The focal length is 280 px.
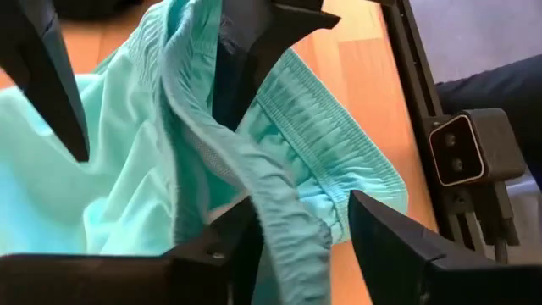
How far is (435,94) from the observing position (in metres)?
0.238

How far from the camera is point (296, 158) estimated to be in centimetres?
19.2

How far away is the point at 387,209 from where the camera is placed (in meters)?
0.085

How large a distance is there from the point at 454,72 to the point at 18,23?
51.96 inches

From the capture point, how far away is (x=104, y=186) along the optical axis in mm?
197

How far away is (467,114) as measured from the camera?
175 millimetres

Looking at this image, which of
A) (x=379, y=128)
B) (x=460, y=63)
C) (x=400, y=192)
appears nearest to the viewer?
(x=400, y=192)

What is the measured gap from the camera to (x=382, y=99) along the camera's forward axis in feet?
0.793

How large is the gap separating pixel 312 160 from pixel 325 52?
0.405ft

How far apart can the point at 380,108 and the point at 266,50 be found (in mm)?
156

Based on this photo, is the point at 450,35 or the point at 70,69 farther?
the point at 450,35

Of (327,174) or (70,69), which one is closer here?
(70,69)

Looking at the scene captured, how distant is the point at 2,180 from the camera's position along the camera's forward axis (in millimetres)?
186

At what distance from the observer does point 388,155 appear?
226mm

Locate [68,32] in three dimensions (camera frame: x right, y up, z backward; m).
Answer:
(-0.210, 0.126, -0.277)

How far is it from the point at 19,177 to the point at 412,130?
30.1 centimetres

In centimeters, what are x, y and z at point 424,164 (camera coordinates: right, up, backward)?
(12.3, -0.8, -22.2)

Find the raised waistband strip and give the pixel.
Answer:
(284,215)
